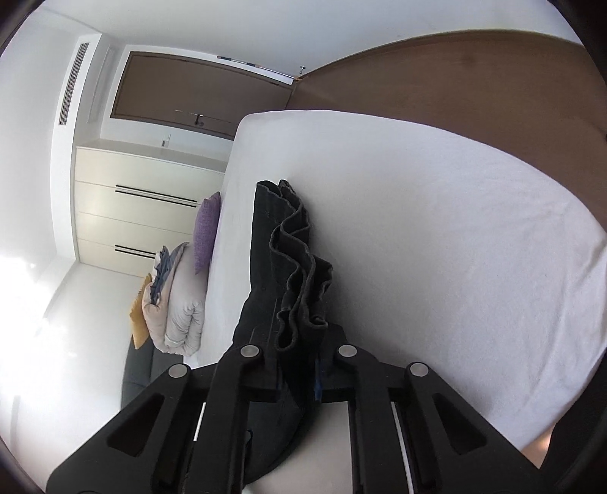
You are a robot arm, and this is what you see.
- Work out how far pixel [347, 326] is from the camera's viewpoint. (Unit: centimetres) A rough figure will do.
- Roughly 14 cm.
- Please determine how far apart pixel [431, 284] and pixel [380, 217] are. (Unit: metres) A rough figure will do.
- Roughly 0.06 m.
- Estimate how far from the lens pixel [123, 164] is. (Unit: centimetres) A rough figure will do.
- Roughly 193 cm.
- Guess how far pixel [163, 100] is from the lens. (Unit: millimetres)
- Roughly 2226 mm.
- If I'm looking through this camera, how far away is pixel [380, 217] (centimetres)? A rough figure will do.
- Roughly 14 cm.
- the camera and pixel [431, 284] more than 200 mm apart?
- No.
